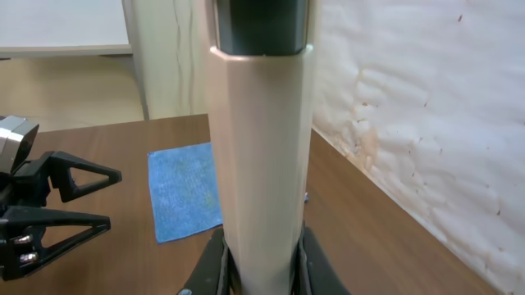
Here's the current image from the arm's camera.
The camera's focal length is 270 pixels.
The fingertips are 32 cm off the table.
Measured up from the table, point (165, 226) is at 0 cm.
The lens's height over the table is 40 cm.
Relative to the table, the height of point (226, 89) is 38 cm.
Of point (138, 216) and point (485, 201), point (138, 216) is lower.
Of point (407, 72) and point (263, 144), point (263, 144) is higher.
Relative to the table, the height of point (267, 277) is 33 cm.
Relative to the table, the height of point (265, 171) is 36 cm.
